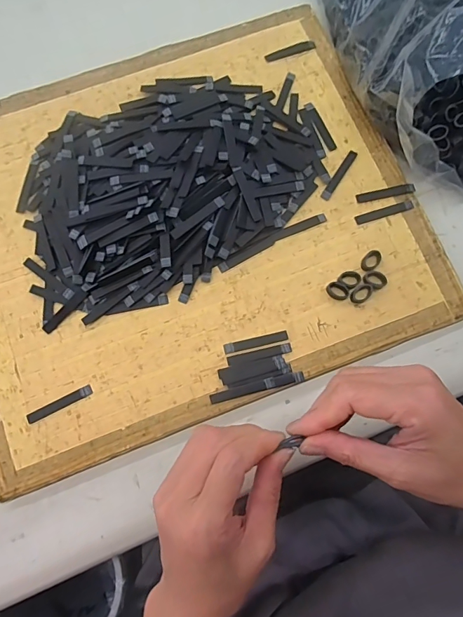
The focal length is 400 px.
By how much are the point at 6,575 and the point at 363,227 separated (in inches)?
18.05

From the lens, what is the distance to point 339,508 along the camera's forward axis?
0.39 meters

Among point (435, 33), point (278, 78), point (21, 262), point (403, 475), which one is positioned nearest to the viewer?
point (403, 475)

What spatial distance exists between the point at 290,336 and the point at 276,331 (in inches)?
0.55

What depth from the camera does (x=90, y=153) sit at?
396 mm

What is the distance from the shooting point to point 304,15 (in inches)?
17.83

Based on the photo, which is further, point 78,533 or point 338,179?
point 338,179

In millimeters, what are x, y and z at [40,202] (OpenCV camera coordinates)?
(-190, -106, 395)

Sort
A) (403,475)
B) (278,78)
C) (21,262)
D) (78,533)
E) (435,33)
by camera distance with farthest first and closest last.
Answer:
(278,78), (21,262), (78,533), (435,33), (403,475)

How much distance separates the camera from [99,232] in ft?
1.23

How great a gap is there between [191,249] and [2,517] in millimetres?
295

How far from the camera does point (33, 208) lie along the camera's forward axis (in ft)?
1.30

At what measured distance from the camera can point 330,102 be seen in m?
0.42

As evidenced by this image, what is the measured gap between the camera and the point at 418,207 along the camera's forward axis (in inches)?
15.73

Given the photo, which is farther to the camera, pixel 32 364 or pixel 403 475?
pixel 32 364

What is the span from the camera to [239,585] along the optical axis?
23.4cm

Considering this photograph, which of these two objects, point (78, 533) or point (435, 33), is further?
point (78, 533)

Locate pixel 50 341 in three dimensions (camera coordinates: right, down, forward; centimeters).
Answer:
(-17.0, 3.1, 37.4)

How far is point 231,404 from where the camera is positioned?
0.36 metres

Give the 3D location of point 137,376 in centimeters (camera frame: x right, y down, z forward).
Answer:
(-8.6, 6.3, 36.7)

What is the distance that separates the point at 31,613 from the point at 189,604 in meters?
0.84

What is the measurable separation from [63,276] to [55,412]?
0.415ft

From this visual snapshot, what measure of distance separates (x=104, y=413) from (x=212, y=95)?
0.34 meters
